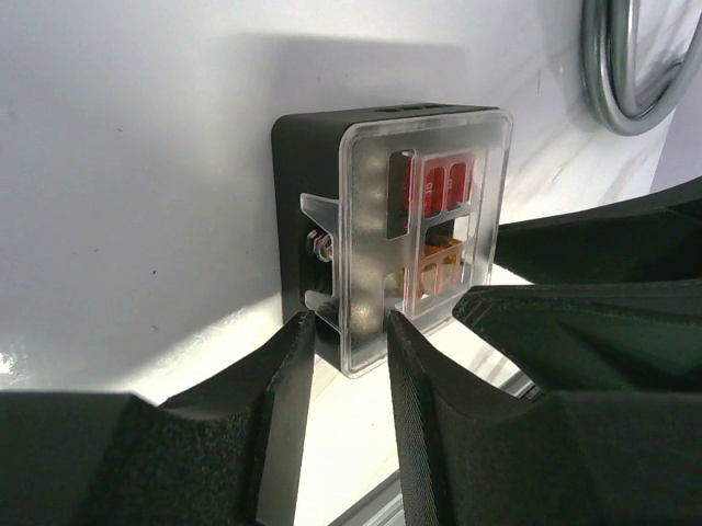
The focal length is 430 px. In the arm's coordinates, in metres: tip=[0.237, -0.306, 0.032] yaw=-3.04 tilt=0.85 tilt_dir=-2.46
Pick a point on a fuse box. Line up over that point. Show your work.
Fuse box: pixel (388, 191)
Going straight down, the gripper lands at: (333, 316)
Offset right in the picture ≈ 0.013 m
Offset up in the picture ≈ 0.045 m
Picture right, in the arm's axes = (cos(yaw), sin(yaw)) = (cos(-3.04), sin(-3.04)) = (-0.995, -0.101)
Picture up, in the arm's axes = (-sin(yaw), cos(yaw)) = (0.101, -0.995)
Move = offset right × picture right + offset up × picture up = 0.013 × (-0.995, -0.101) + 0.045 × (0.101, -0.995) = (-0.008, -0.046) m
Goal = tip + move = (0.237, -0.306) + (-0.008, -0.046) = (0.229, -0.352) m
Distance to move = √((-0.008)² + (-0.046)²) = 0.047 m
Lined up before the move (within 0.02 m)? 0.047 ≥ 0.02, so no
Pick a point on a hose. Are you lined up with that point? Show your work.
Hose: pixel (627, 112)
Going straight down, the gripper lands at: (333, 316)
Offset right in the picture ≈ 0.295 m
Offset up in the picture ≈ 0.044 m
Picture right, in the arm's axes = (cos(yaw), sin(yaw)) = (cos(-3.04), sin(-3.04)) = (-0.995, -0.101)
Picture up, in the arm's axes = (-sin(yaw), cos(yaw)) = (0.101, -0.995)
Move = offset right × picture right + offset up × picture up = 0.295 × (-0.995, -0.101) + 0.044 × (0.101, -0.995) = (-0.289, -0.074) m
Goal = tip + move = (0.237, -0.306) + (-0.289, -0.074) = (-0.052, -0.380) m
Distance to move = √((-0.289)² + (-0.074)²) = 0.298 m
Lined up (within 0.02 m)? 0.298 ≥ 0.02, so no
